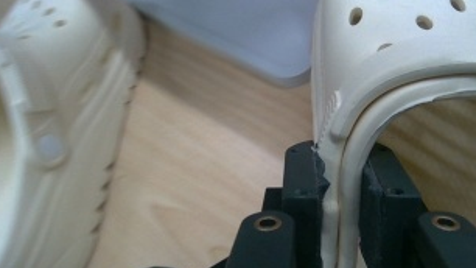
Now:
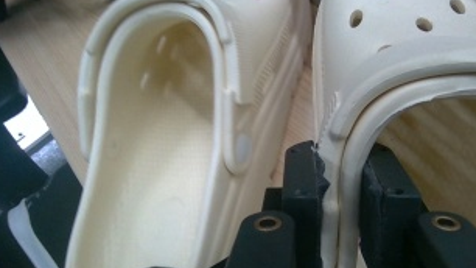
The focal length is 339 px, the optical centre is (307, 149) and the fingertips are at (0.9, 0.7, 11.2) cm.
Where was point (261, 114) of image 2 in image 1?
[83, 118]
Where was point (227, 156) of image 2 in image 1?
[31, 154]
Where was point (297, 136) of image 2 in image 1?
[135, 133]
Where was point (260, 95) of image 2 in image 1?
[77, 104]
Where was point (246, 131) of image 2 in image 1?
[53, 132]
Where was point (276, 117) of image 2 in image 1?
[103, 120]
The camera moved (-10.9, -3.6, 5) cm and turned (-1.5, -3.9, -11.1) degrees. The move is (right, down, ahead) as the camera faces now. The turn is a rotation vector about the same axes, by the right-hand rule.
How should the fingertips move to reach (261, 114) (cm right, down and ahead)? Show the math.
Same point in image 1: (83, 118)
Lens distortion: small
With the camera's turn undone = (83, 118) rotated by (1.5, 3.9, 11.1) degrees = (124, 72)
Disparity in x = 124 − 261 = -137 px
Pixels from centre = 124 − 307 = -183 px
Depth = (focal length × move right − pixels from centre × move ahead) ÷ disparity = (339 × (-10.9) − (-183) × 5) ÷ (-137) = (-3695.1 − (-915)) ÷ (-137) = -2780.1 ÷ (-137) = 20.3 cm
Right of the camera = (x − centre x) × depth ÷ focal length = (261 − 307) × 20.3 ÷ 339 = -2.8 cm
Down from the camera = (y − centre y) × depth ÷ focal length = (114 − 149) × 20.3 ÷ 339 = -2.1 cm
Offset = (right, down, depth) − fingertips = (-2.8, -2.1, 20.3) − (0.9, 0.7, 11.2) = (-3.7, -2.8, 9.1) cm
If I closed now, would that point be between the fingertips? no
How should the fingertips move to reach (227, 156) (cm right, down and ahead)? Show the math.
Same point in image 1: (31, 154)
Lens distortion: small
With the camera's turn undone = (31, 154) rotated by (1.5, 3.9, 11.1) degrees = (72, 97)
Disparity in x = 72 − 227 = -155 px
Pixels from centre = 72 − 307 = -235 px
Depth = (focal length × move right − pixels from centre × move ahead) ÷ disparity = (339 × (-10.9) − (-235) × 5) ÷ (-155) = (-3695.1 − (-1175)) ÷ (-155) = -2520.1 ÷ (-155) = 16.3 cm
Right of the camera = (x − centre x) × depth ÷ focal length = (227 − 307) × 16.3 ÷ 339 = -3.8 cm
Down from the camera = (y − centre y) × depth ÷ focal length = (156 − 149) × 16.3 ÷ 339 = 0.3 cm
Offset = (right, down, depth) − fingertips = (-3.8, 0.3, 16.3) − (0.9, 0.7, 11.2) = (-4.7, -0.4, 5.1) cm
If I closed now, would that point be between the fingertips? no
